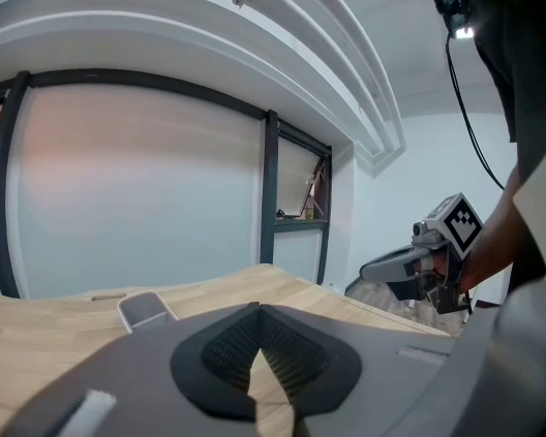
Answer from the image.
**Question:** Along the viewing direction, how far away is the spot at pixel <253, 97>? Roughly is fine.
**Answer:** 3 ft

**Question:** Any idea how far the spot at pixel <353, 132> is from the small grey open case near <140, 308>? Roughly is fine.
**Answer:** 7 ft

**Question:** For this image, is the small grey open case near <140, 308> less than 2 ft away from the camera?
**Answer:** yes

